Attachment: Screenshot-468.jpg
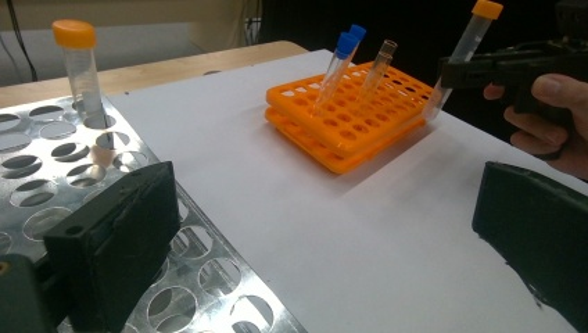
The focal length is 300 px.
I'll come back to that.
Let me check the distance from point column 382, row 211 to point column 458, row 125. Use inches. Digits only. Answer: 10.4
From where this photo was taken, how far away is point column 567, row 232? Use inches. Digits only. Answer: 2.6
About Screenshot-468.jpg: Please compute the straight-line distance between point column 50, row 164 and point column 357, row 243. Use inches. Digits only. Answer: 8.8
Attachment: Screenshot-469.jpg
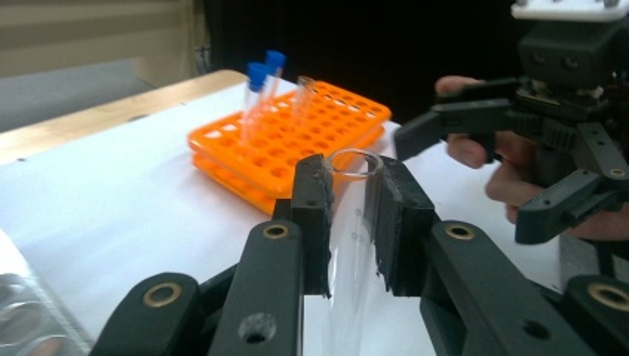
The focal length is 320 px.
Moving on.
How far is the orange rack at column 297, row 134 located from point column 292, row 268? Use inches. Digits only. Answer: 11.5
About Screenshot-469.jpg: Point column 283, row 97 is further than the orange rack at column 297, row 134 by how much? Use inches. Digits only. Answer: 2.8
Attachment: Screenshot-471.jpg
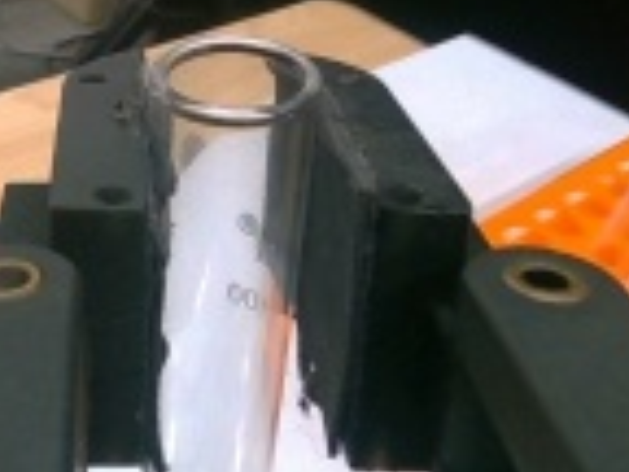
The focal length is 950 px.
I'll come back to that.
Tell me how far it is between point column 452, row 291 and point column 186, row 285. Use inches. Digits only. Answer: 1.0
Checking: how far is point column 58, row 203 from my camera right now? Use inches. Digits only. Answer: 3.1
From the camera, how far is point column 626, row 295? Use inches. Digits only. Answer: 3.0
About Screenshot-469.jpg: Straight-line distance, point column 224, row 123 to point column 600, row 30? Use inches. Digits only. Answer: 11.8
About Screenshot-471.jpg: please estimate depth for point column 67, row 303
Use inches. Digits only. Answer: 2.7
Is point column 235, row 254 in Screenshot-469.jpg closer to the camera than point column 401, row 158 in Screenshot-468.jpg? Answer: yes
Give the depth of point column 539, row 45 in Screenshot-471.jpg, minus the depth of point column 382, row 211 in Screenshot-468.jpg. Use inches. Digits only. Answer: 37.9
